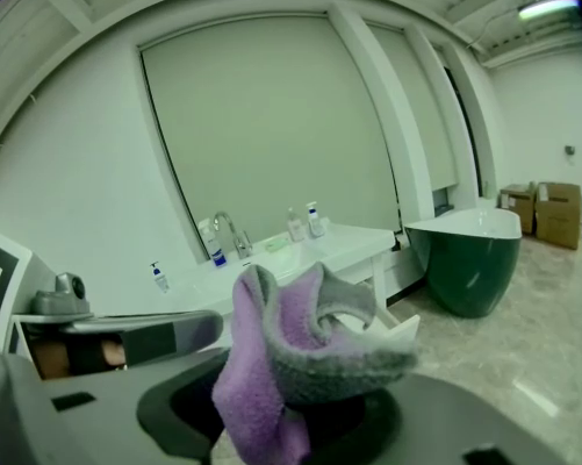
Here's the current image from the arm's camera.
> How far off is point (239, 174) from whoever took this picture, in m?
1.047 meters
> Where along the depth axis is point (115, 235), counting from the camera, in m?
0.712 meters
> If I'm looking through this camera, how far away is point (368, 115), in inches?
49.1 inches
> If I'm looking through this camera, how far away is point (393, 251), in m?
1.185 meters
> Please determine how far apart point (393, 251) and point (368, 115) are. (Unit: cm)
105.3 centimeters
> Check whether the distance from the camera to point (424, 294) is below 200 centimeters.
yep
